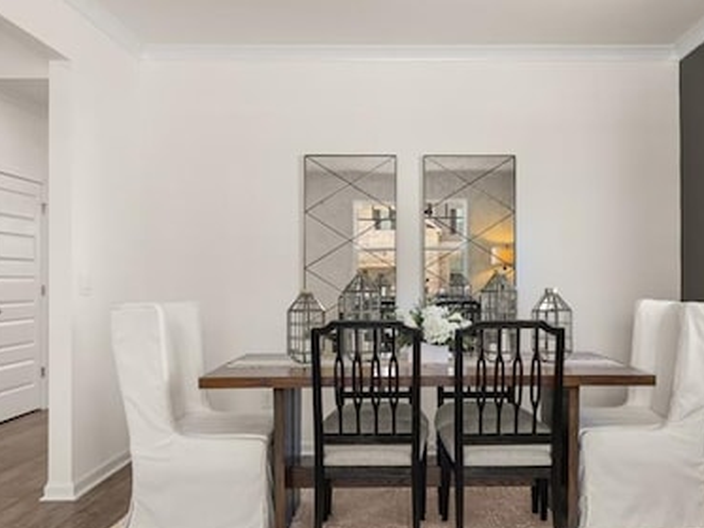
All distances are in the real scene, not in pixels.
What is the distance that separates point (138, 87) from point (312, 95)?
1.12 meters

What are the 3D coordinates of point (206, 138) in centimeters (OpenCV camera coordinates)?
(-94, -82, 439)

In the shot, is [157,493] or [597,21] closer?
[157,493]

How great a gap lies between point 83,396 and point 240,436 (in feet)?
4.13

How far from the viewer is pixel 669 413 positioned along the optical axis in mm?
2814

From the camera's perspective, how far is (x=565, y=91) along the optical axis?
4218mm

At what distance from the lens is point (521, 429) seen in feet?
8.59

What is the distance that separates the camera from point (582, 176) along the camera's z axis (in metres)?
4.21

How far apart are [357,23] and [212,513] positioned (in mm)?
2784

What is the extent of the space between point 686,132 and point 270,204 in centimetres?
273

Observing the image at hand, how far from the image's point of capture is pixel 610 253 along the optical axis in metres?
4.19

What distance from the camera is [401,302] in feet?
14.0

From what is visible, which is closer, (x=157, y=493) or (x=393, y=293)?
(x=157, y=493)

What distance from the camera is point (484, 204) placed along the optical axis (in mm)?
4219

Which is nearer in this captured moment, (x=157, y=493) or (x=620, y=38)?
(x=157, y=493)

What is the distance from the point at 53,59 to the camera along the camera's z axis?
3.62 m

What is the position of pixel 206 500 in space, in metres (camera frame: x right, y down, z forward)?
(-0.61, 1.01, 2.83)

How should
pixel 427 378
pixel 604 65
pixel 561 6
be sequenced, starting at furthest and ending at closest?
pixel 604 65 → pixel 561 6 → pixel 427 378

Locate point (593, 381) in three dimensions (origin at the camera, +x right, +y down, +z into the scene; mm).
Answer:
(1016, 495, 2648)

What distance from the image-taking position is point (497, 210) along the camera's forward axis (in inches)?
166

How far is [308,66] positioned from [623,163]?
2.17 m

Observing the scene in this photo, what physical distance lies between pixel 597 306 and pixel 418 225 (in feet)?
4.27

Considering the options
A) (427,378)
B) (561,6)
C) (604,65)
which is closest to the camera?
(427,378)
